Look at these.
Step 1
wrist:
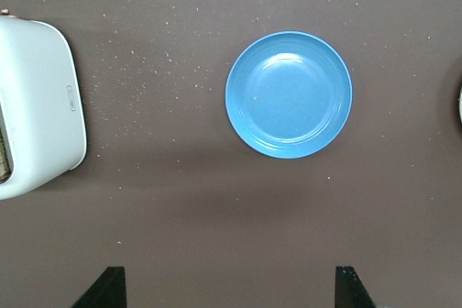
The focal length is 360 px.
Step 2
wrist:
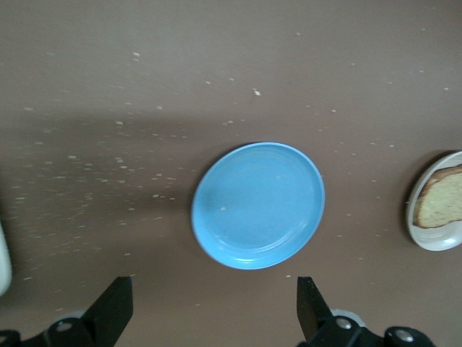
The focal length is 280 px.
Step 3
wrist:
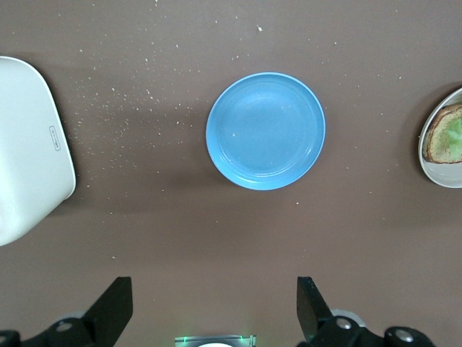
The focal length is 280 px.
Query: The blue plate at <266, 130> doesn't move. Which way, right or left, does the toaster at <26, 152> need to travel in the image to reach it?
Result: right
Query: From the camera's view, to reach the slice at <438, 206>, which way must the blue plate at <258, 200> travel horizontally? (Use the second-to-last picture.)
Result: right
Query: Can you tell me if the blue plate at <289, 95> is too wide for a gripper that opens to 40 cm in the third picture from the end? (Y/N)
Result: N
